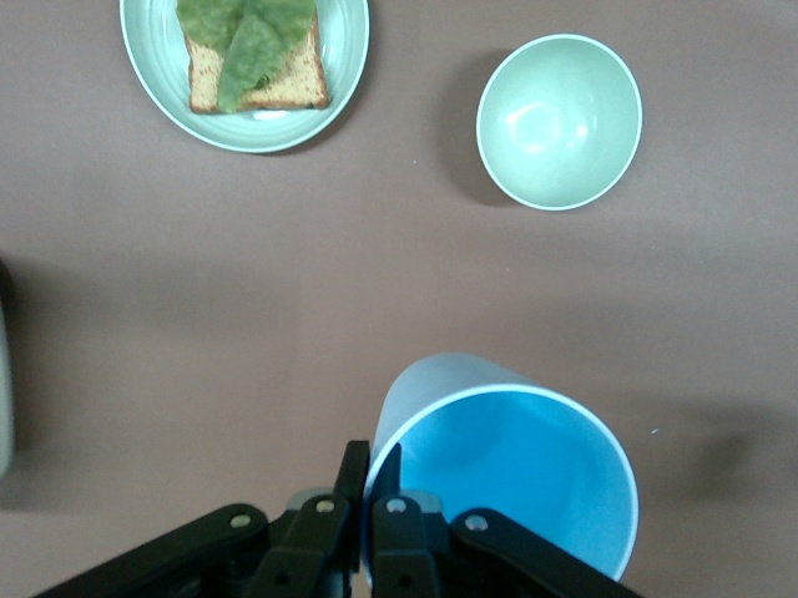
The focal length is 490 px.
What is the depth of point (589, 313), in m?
0.48
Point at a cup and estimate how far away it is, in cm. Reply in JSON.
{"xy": [489, 439], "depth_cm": 22.0}
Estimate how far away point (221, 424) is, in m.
0.50
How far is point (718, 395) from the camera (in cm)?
51.3
